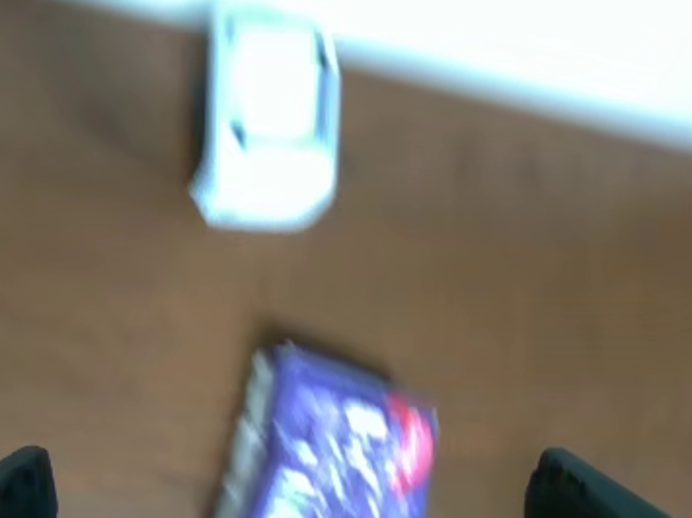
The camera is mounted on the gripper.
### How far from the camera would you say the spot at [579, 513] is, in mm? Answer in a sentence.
The estimated depth of the spot at [579, 513] from the camera is 81 millimetres.

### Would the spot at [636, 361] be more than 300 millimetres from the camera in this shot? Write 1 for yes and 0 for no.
1

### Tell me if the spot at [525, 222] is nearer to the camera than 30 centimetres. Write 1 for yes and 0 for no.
0

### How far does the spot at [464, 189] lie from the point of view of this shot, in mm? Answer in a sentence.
Looking through the camera, the spot at [464, 189] is about 584 millimetres away.

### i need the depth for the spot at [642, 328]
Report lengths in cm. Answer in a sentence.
The camera sees the spot at [642, 328] at a depth of 66.4 centimetres.

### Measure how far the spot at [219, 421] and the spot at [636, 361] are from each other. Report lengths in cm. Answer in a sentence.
A straight line from the spot at [219, 421] to the spot at [636, 361] would be 43.7 centimetres long.

